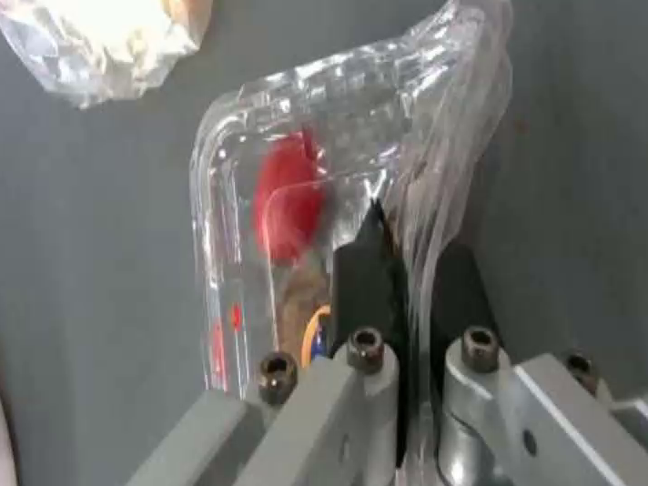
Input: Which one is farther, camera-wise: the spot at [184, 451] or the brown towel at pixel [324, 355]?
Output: not in this picture
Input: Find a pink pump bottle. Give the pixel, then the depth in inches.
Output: not found
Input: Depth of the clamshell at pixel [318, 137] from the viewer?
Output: approximately 5.5 inches
